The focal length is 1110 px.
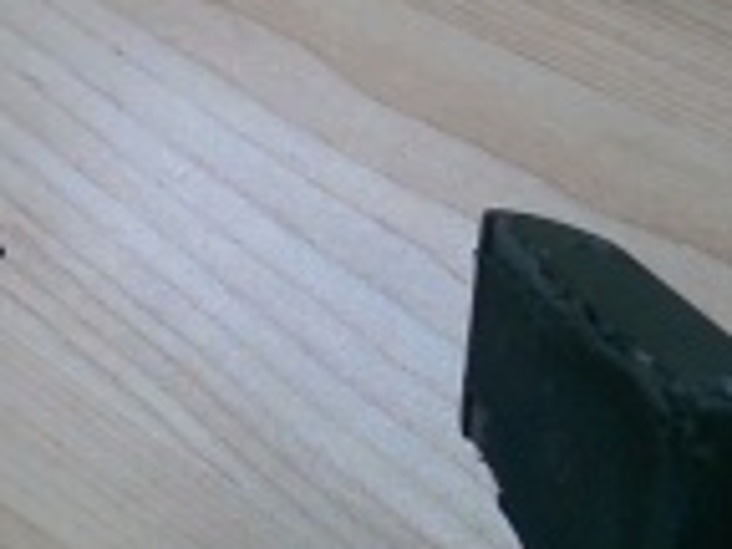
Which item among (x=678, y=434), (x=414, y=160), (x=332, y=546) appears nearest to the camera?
(x=678, y=434)

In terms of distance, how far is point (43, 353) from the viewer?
0.177 metres

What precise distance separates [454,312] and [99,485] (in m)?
0.061

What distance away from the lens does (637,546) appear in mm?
81

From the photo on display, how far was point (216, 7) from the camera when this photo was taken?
20.5 centimetres

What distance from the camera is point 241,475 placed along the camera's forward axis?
16.7 cm

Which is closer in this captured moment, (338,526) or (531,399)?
(531,399)

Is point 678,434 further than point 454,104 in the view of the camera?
No

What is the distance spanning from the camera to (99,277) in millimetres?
183

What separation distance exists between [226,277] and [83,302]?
0.024 metres

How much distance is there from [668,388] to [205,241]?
117mm

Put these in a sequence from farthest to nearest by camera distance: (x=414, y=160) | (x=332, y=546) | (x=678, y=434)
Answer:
(x=414, y=160) → (x=332, y=546) → (x=678, y=434)

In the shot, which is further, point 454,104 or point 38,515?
point 454,104

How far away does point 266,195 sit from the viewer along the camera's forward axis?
18.7cm

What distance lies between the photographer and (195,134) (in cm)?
19.3

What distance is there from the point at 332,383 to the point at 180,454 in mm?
26

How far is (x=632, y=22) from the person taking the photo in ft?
0.639

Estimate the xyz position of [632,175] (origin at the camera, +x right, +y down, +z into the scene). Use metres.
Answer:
(0.040, -0.016, 0.183)

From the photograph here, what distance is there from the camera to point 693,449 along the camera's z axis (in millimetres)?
76

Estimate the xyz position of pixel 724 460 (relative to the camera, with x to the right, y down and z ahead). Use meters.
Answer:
(0.022, 0.012, 0.076)

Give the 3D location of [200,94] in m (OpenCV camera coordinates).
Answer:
(-0.030, -0.032, 0.197)
